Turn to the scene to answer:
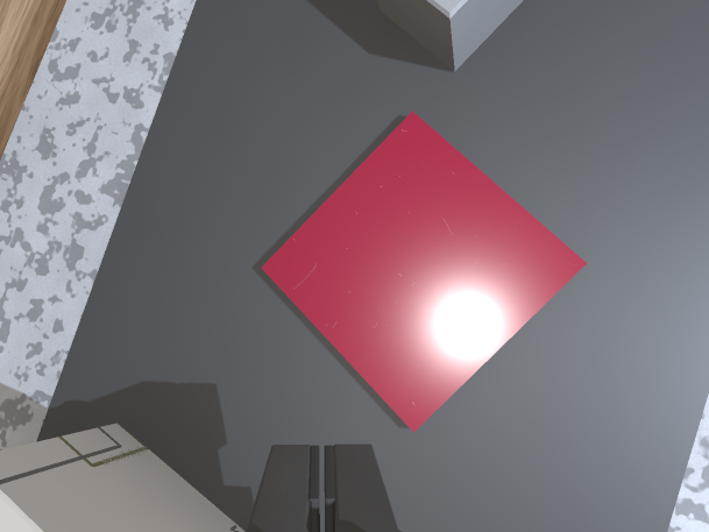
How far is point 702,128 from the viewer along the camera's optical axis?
0.584 ft

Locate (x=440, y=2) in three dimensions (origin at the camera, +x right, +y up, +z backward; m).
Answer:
(0.024, 0.073, -0.162)

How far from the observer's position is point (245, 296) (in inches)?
7.93

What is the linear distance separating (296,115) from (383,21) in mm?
44

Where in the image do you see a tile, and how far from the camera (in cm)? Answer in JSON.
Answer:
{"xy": [420, 269], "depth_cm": 18.4}

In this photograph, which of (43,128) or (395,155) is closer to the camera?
(395,155)

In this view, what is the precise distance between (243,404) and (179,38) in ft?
0.45

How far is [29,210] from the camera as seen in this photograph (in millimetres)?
224

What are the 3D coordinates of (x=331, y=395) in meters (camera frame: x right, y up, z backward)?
(-0.008, -0.042, -0.191)

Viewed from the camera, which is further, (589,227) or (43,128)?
(43,128)

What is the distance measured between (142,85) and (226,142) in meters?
0.04

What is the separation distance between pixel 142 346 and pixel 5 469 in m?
0.07

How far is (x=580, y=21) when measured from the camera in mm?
189

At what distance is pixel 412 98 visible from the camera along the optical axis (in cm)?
19.7

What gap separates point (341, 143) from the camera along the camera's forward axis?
0.659ft

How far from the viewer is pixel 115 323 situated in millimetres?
210

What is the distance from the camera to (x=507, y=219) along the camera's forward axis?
7.09 inches
